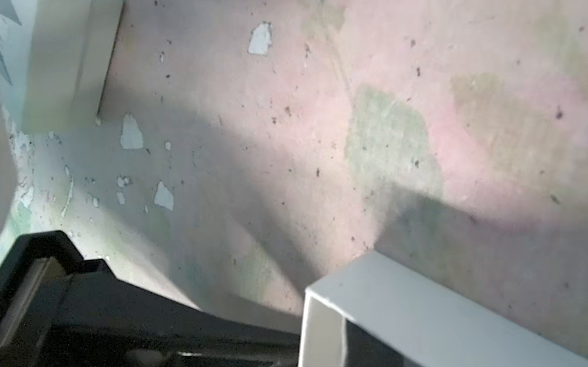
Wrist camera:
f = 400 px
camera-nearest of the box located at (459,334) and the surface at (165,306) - The box located at (459,334).
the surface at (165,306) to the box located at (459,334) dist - 3.5 in.
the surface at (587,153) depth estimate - 3.3 in.
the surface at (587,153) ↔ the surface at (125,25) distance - 7.7 in.
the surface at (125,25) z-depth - 7.9 in.
